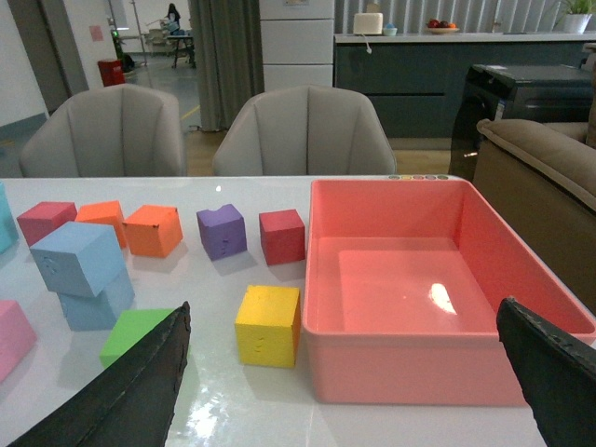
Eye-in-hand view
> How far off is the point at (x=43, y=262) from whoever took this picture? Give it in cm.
39.5 cm
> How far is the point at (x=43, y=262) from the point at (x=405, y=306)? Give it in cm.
42.8 cm
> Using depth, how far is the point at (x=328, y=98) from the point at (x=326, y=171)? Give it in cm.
20.3 cm
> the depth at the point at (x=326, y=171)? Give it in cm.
106.9 cm
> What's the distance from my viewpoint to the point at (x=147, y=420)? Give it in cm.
7.7 cm
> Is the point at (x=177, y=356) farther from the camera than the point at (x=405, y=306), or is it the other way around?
the point at (x=405, y=306)
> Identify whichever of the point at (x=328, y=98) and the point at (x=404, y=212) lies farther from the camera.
the point at (x=328, y=98)
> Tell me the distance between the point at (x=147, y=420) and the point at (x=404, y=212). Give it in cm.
56.6 cm
